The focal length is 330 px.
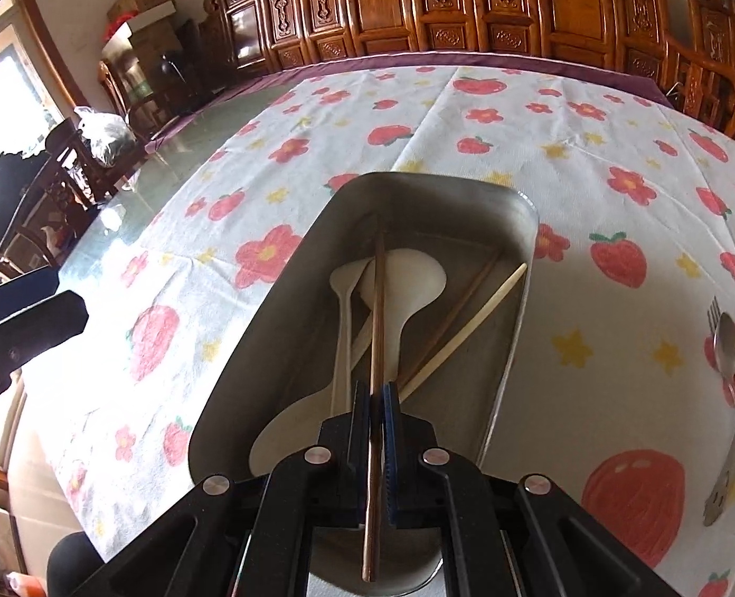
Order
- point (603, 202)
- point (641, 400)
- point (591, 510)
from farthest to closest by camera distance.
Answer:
point (603, 202) > point (641, 400) > point (591, 510)

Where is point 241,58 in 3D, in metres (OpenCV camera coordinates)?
(-0.645, -1.223, 1.223)

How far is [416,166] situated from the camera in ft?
0.939

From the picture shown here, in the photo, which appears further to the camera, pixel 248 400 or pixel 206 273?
pixel 206 273

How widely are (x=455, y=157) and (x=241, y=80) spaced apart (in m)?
1.617

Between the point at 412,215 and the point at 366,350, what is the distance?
0.319ft

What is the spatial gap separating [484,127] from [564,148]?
0.091 m

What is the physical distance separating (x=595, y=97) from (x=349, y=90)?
394 millimetres

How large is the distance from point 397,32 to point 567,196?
3.743ft

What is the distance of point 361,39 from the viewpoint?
0.981 meters

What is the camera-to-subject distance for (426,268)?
0.194 m

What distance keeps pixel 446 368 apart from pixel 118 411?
0.906 feet

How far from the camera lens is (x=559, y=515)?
5.0cm

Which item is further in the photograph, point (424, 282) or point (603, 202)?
point (603, 202)

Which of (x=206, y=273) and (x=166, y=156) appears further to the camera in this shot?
(x=166, y=156)

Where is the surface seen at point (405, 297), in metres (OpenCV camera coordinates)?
(0.021, -0.001, 0.182)

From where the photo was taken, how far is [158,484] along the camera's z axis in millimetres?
169

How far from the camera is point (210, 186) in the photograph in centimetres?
38.3

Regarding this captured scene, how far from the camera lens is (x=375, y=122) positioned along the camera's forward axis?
364 mm

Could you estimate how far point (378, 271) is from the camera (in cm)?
18.4

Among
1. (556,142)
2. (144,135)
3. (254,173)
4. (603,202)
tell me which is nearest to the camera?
(603,202)

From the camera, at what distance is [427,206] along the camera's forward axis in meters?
0.205

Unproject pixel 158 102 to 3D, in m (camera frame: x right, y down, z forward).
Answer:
(-1.051, -0.995, 1.160)
